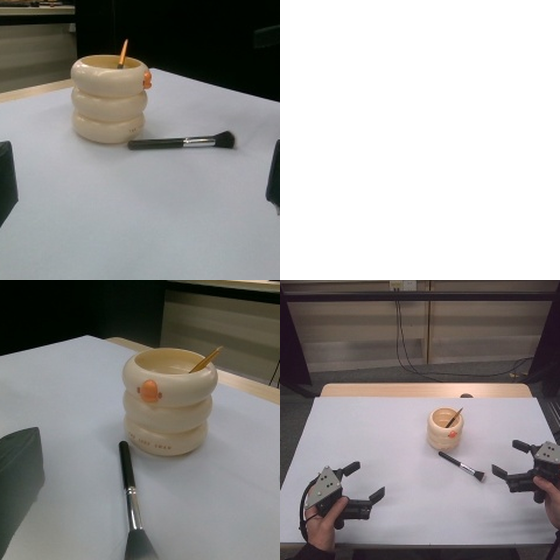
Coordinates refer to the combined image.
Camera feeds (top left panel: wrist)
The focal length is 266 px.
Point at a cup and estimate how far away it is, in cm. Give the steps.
Location: (109, 99)
Opposite edges: (72, 99), (147, 99)
Apparent size = 147 - 72 = 75 px
Actual size ~ 9.6 cm
Depth = focal length * actual size / apparent size = 266 * 9.6 / 75 = 34.0 cm
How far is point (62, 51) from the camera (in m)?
1.84
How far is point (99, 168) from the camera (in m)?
0.30
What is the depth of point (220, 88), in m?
0.60
